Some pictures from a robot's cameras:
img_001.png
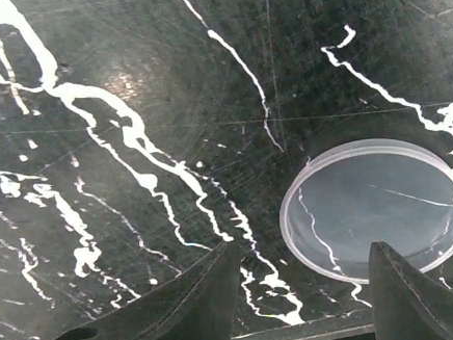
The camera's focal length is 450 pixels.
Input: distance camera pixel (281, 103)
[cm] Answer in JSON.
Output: {"estimate_cm": 13.7}
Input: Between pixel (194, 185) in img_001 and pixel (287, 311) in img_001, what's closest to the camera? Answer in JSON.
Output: {"estimate": "pixel (194, 185) in img_001"}
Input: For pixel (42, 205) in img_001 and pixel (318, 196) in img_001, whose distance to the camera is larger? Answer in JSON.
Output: {"estimate": "pixel (42, 205) in img_001"}
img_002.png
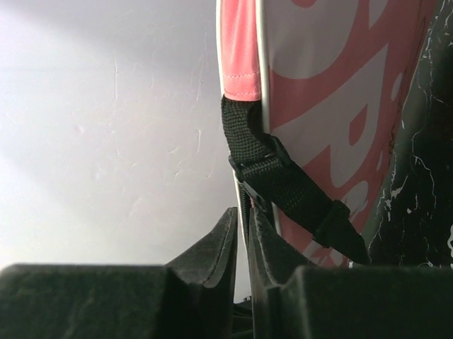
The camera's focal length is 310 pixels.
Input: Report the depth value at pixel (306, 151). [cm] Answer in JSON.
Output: {"estimate_cm": 15.7}
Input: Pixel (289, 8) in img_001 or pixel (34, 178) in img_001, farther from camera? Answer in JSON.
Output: {"estimate": "pixel (34, 178) in img_001"}
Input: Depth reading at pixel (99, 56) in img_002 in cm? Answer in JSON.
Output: {"estimate_cm": 70.2}
